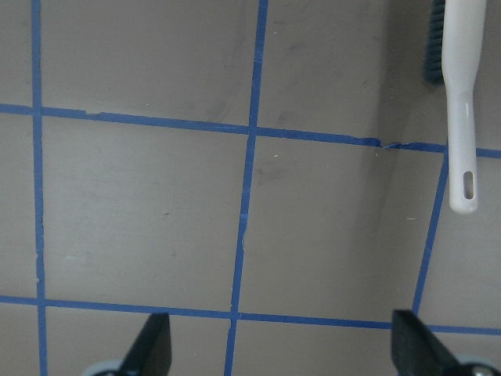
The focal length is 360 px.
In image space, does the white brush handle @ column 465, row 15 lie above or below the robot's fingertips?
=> In the photo, the white brush handle @ column 465, row 15 is above the robot's fingertips.
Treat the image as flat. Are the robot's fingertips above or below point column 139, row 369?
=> The robot's fingertips appear above point column 139, row 369 in the image.
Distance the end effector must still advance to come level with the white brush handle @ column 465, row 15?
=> To be level with the white brush handle @ column 465, row 15, the gripper must still advance 212 millimetres.
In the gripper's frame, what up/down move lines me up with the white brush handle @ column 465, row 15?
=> The TCP, moving up or down in the gripper's frame to center on the white brush handle @ column 465, row 15, needs to go 209 millimetres up.
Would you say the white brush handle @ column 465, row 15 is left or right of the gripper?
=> Measured against the claw, the white brush handle @ column 465, row 15 lies right.
